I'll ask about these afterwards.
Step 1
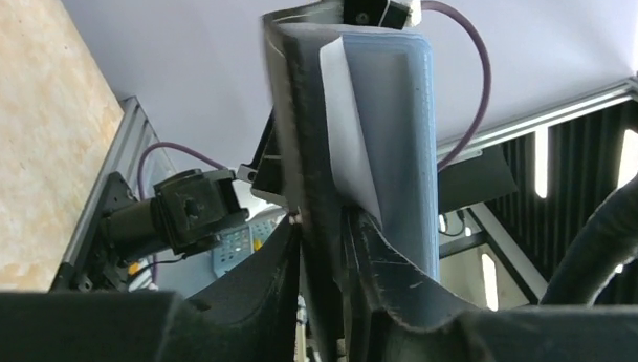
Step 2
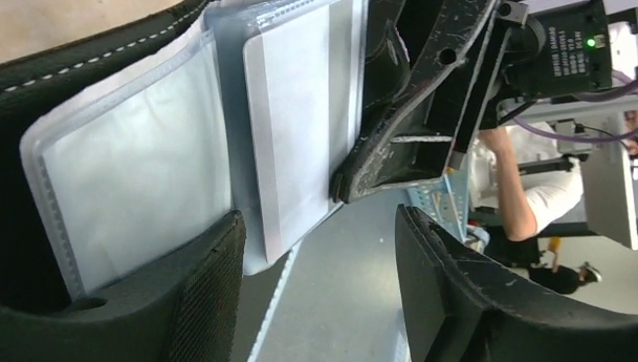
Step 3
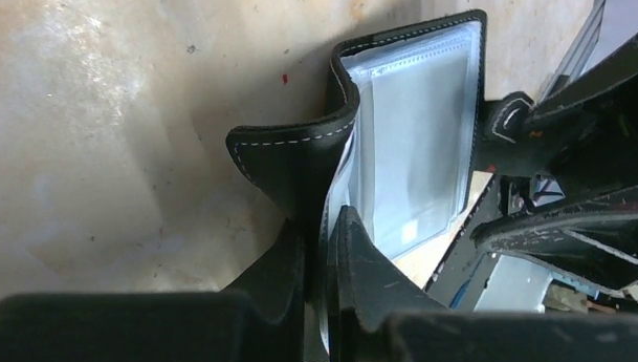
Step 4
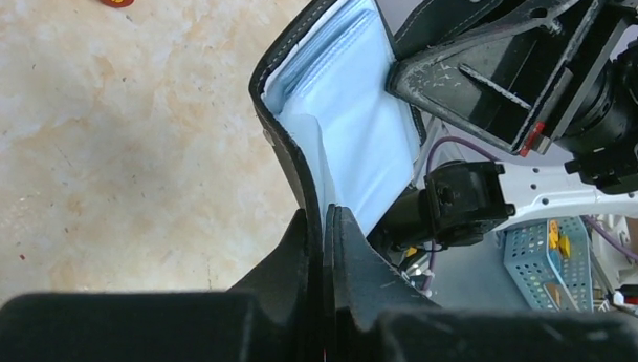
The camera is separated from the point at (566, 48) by 8.2 inches.
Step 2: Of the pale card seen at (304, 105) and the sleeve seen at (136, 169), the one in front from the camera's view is the sleeve.
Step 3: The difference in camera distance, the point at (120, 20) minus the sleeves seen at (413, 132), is -3.2 inches.
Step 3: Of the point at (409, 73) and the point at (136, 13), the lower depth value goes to the point at (136, 13).
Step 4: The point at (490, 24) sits 8.0 inches from the camera.
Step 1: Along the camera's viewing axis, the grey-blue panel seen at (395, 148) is 5.3 inches out.
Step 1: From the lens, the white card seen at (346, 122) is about 5.0 inches away.
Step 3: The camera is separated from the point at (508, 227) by 7.7 inches.
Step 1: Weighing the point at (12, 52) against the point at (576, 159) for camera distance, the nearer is the point at (12, 52).
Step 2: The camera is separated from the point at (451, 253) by 4.3 inches.
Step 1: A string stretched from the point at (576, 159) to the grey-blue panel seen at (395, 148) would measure 154.5 inches.
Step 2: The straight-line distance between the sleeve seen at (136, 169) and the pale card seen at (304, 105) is 2.3 inches.
